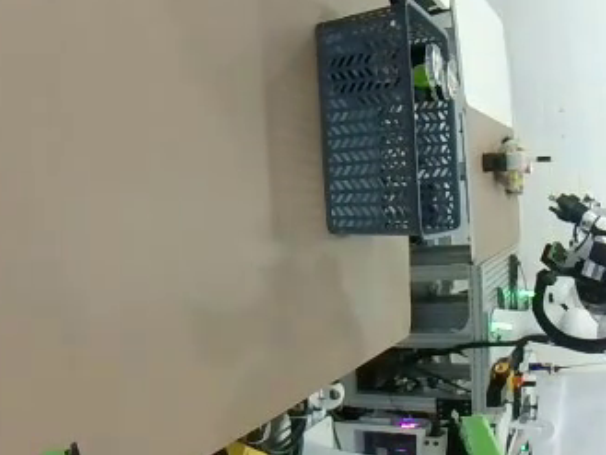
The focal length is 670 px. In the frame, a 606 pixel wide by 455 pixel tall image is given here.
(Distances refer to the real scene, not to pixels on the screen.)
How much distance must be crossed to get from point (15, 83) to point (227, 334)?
1.060 feet

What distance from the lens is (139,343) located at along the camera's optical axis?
516mm

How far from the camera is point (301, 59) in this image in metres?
0.794

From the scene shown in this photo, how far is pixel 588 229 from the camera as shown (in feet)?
3.046

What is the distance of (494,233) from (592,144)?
1479 mm

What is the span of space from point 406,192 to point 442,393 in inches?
81.89

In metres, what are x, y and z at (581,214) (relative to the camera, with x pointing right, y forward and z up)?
(0.415, 0.942, 0.020)

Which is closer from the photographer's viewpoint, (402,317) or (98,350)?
(98,350)

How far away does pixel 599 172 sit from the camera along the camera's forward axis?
373.3 centimetres

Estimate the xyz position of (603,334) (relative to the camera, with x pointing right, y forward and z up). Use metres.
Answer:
(0.460, 0.944, -0.159)

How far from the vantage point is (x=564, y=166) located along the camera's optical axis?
3.825 meters

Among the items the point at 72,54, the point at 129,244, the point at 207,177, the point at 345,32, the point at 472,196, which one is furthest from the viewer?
the point at 472,196

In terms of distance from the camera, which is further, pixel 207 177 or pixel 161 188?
pixel 207 177

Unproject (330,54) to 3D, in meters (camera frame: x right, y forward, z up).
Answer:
(0.037, 0.830, 0.219)

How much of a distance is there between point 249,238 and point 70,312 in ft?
0.831

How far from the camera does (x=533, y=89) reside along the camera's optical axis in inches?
152.80

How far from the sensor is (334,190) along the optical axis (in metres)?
0.841

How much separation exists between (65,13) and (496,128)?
260.3 cm

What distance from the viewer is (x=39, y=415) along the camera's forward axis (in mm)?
418

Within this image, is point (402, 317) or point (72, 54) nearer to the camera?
point (72, 54)

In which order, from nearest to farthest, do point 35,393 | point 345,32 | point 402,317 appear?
point 35,393, point 345,32, point 402,317

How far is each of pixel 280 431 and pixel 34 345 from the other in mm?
636

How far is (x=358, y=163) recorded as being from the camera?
81.4 centimetres
